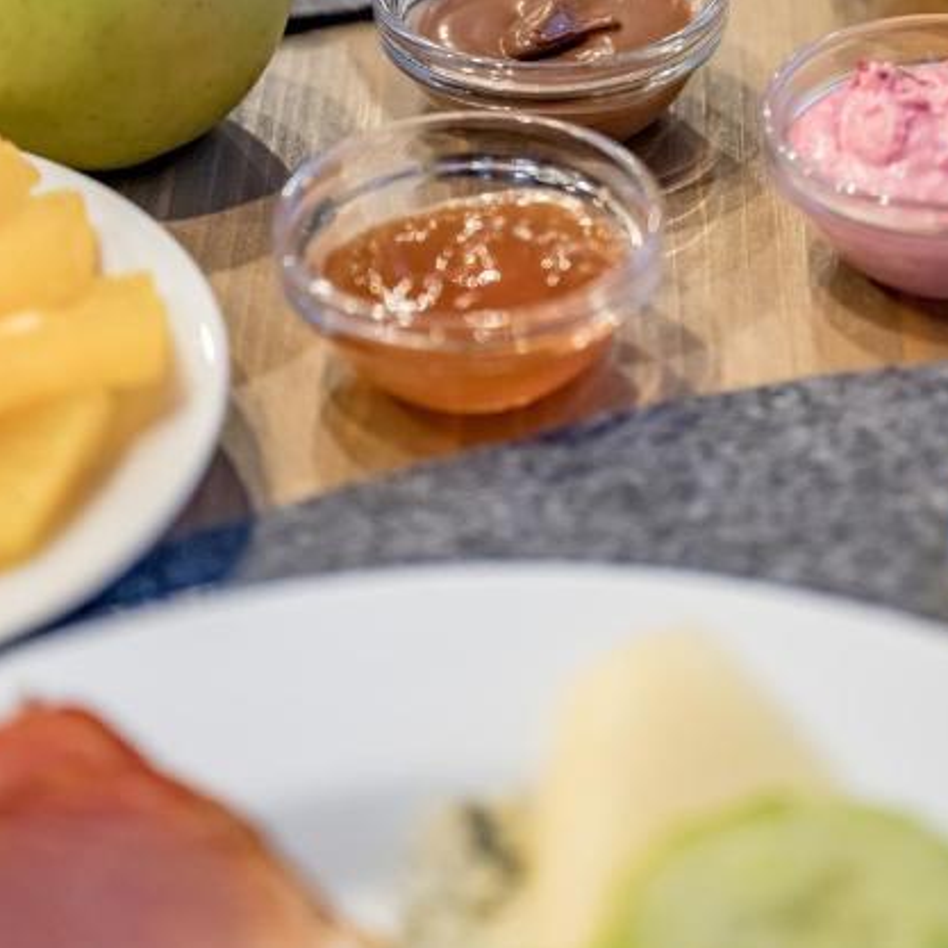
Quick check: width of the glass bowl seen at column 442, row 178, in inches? Close to 2.6 inches.
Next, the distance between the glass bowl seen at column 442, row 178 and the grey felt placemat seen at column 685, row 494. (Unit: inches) Just about 3.3 inches.
